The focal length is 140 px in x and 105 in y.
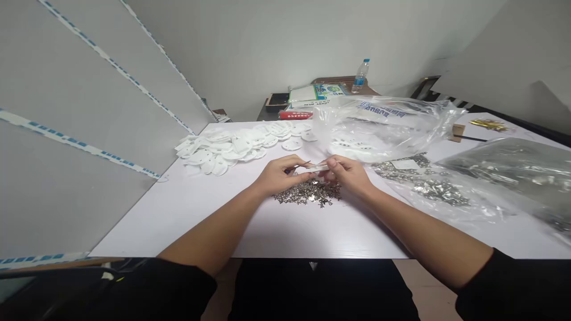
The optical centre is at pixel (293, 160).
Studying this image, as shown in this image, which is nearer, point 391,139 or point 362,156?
point 362,156

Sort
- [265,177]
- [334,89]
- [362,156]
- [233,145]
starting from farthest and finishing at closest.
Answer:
1. [334,89]
2. [233,145]
3. [362,156]
4. [265,177]

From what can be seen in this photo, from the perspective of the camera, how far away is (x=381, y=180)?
355 millimetres

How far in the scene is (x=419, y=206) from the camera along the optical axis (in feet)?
0.991

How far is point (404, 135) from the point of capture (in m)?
0.420

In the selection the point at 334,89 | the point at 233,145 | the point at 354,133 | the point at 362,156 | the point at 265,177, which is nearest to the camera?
the point at 265,177

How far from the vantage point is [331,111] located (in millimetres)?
305

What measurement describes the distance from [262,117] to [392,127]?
2.349 feet

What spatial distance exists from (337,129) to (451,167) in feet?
1.118

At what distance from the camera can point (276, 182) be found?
0.261 meters

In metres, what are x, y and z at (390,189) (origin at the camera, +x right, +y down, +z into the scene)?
(0.232, 0.093, 0.337)

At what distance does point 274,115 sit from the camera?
0.914 meters

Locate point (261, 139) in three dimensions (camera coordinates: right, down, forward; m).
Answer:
(-0.102, -0.086, 0.448)

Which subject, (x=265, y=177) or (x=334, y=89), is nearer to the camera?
(x=265, y=177)

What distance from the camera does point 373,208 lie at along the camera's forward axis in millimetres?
254

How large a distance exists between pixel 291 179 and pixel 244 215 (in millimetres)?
119

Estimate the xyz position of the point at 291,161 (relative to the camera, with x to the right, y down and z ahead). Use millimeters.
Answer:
(-3, 4, 262)

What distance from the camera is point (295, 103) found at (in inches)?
33.80

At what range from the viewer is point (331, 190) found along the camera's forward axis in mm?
339

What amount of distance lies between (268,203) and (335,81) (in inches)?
48.73

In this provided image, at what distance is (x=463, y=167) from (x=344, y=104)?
1.245 ft

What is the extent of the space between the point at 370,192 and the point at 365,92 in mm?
1099
